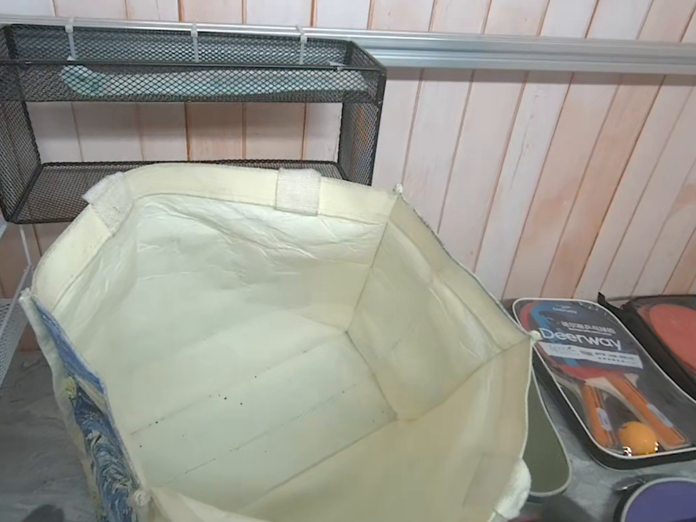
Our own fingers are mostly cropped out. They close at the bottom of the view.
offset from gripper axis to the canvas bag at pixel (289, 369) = Left 1.5 cm and down 24.5 cm
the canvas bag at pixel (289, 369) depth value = 50.3 cm
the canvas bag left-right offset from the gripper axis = Left 1.5 cm
